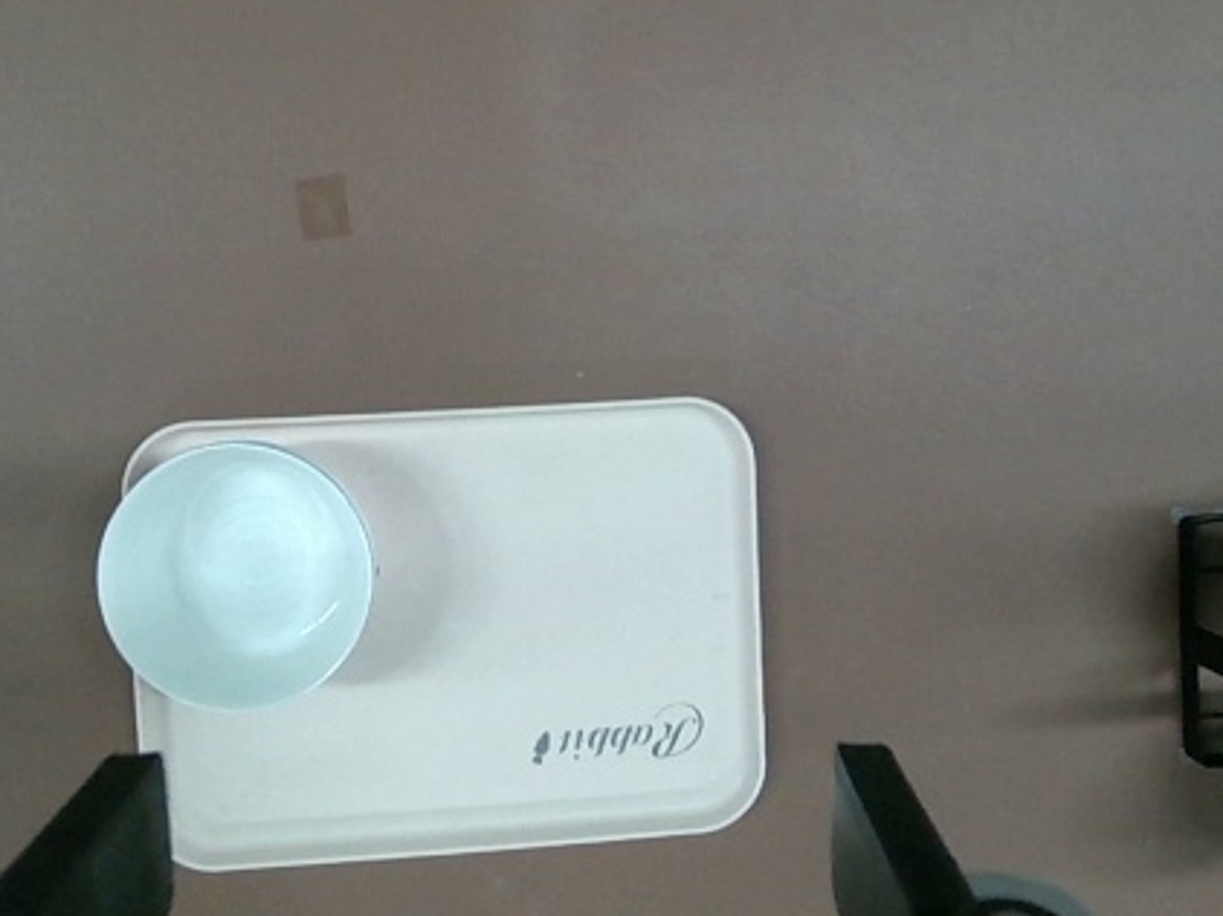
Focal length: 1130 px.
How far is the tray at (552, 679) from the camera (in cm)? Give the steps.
Physical size ≈ 22.0 cm
Edge pixels: (436, 413), (458, 850)
Size in pixels = sqrt((458 - 436)^2 + (850 - 413)^2) = 438 px
Distance = focal length * physical size / size in pixels = 1130 * 22.0 / 438 = 56.8 cm
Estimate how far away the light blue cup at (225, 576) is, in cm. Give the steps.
Physical size ≈ 11.9 cm
Edge pixels: (99, 576), (372, 576)
Size in pixels = 372 - 99 = 273 px
Distance = focal length * physical size / size in pixels = 1130 * 11.9 / 273 = 49.3 cm
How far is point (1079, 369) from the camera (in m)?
0.58
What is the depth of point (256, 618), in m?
0.53
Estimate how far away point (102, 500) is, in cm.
54.3
